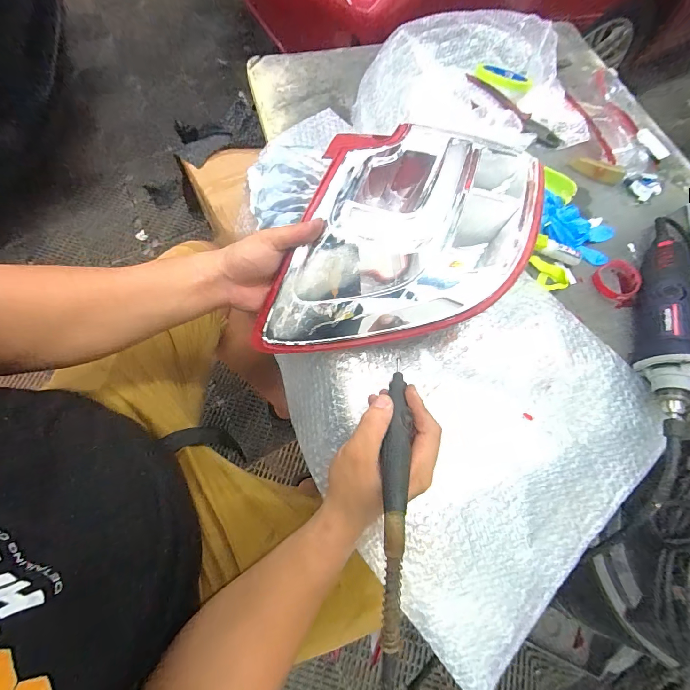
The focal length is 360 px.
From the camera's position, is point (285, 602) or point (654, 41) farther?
point (654, 41)

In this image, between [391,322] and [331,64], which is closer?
[391,322]

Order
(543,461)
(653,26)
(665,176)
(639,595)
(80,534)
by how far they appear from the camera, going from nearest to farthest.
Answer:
(80,534) < (543,461) < (639,595) < (665,176) < (653,26)

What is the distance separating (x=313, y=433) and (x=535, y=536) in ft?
0.852

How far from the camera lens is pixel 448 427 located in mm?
414

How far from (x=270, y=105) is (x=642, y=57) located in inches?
66.21

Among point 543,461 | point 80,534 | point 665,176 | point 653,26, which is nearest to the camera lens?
point 80,534

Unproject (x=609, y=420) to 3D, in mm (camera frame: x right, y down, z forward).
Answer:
(311, 89, 420)

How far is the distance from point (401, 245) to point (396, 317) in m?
0.073

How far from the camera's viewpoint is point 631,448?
415mm

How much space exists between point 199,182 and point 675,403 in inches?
44.78

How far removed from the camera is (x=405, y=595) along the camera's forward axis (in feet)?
1.144

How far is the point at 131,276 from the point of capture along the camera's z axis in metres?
0.365

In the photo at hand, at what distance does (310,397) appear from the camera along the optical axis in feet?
1.491

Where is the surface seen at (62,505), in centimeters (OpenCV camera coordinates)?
(-22.4, 12.7, 28.3)

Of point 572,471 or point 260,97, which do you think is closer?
point 572,471

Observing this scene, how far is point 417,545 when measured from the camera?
0.362m

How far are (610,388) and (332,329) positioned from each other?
343mm

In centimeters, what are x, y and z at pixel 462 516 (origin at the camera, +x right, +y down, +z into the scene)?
(12.2, 17.8, 37.0)

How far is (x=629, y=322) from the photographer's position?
48.2 cm

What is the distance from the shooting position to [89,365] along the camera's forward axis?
1.551ft

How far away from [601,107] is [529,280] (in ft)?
1.344

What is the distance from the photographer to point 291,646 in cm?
28.9
